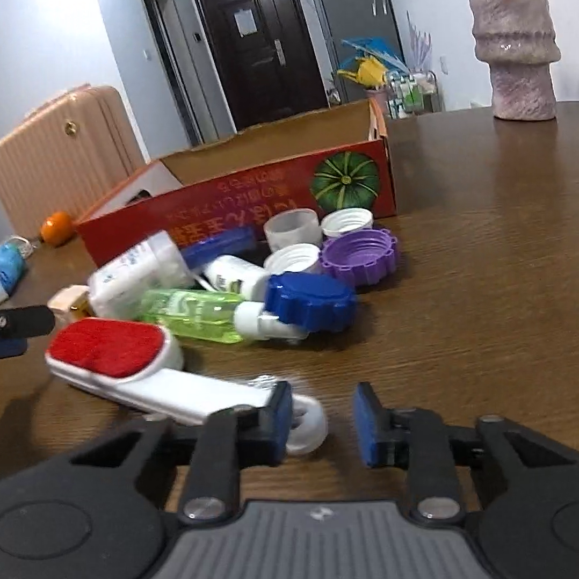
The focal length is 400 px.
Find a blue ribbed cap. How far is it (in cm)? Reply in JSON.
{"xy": [312, 302], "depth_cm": 21.1}
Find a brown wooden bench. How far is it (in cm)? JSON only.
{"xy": [537, 312], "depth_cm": 20.6}
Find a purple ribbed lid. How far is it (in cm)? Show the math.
Pixel: (360, 259)
Endpoints: (321, 263), (398, 253)
Span in the image = sqrt((398 - 321)^2 + (263 - 253)^2) = 78 px
Actual span: about 5.1 cm
Depth = focal length * actual span / span in the image = 400 * 5.1 / 78 = 26.2 cm
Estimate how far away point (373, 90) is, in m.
2.453
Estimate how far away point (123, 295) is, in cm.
28.2
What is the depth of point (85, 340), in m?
0.243
